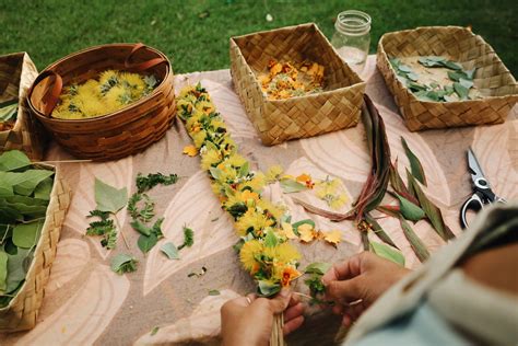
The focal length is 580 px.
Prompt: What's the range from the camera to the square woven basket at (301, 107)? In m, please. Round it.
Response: Approximately 1.04 m

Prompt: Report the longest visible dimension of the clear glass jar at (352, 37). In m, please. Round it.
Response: Approximately 0.13 m

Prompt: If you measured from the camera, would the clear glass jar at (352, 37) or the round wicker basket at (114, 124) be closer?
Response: The round wicker basket

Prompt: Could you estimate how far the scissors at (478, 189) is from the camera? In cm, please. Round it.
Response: Approximately 99 cm

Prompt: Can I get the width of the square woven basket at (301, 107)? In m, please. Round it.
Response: Approximately 0.23 m

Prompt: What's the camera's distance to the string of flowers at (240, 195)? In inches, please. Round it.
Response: Approximately 37 in

